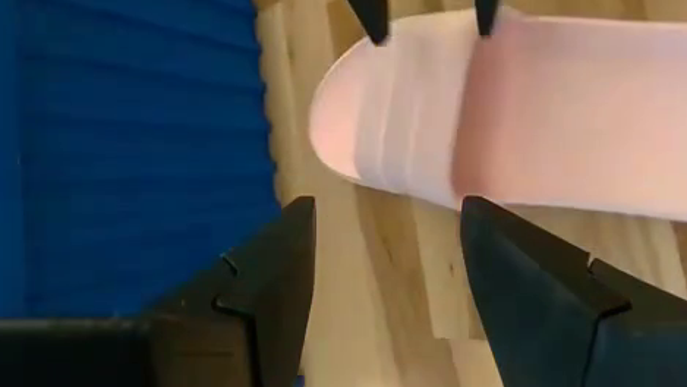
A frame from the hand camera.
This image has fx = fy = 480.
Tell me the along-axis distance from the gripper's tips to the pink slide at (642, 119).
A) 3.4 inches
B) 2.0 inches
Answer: A
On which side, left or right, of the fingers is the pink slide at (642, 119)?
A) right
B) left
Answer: A
